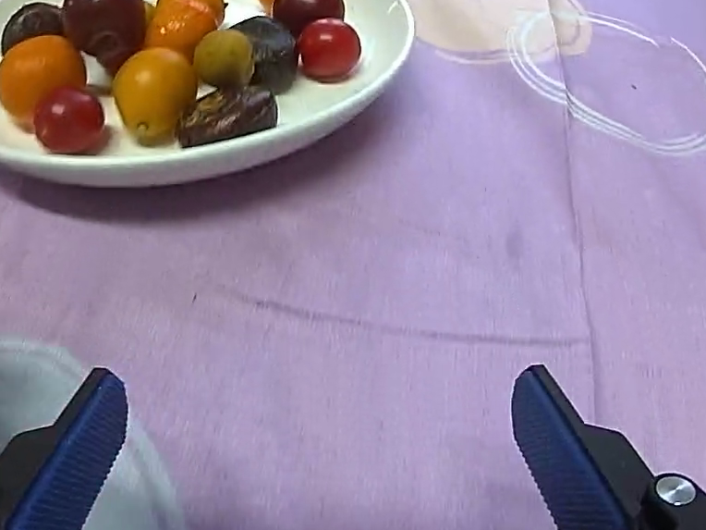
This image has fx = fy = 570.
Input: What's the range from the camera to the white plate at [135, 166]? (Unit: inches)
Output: 7.5 in, roughly.
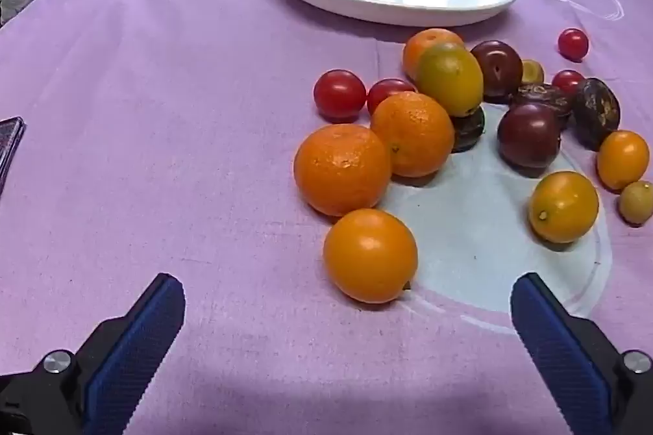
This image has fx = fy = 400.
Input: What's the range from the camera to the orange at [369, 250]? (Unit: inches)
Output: 5.8 in, roughly.
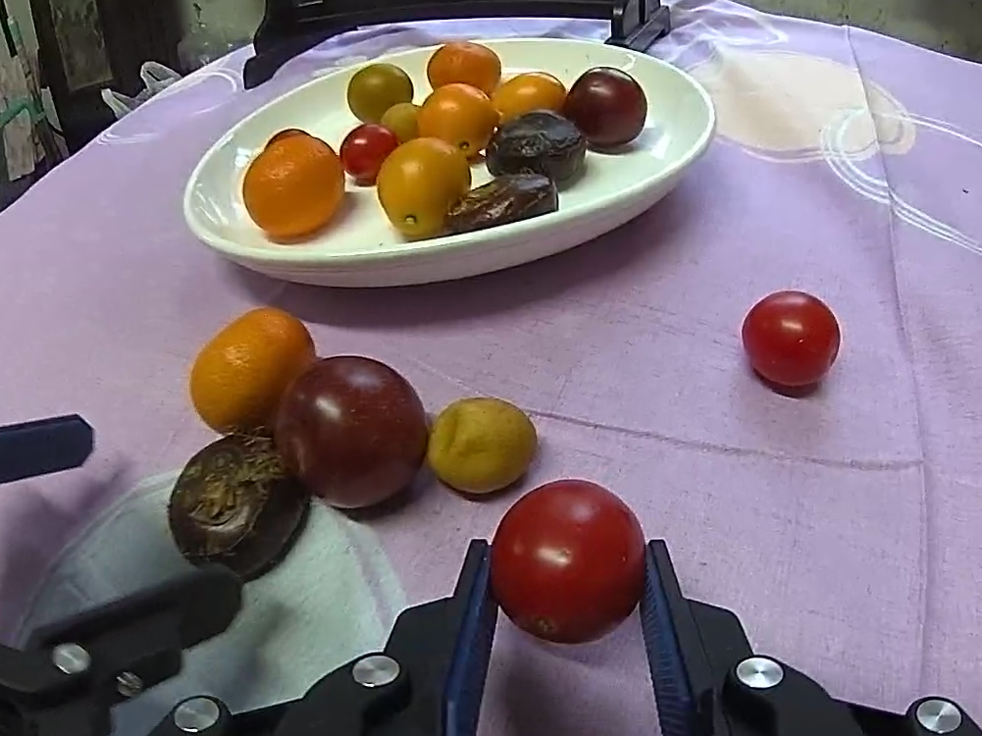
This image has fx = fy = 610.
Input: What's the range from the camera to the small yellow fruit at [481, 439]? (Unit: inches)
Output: 5.9 in, roughly.
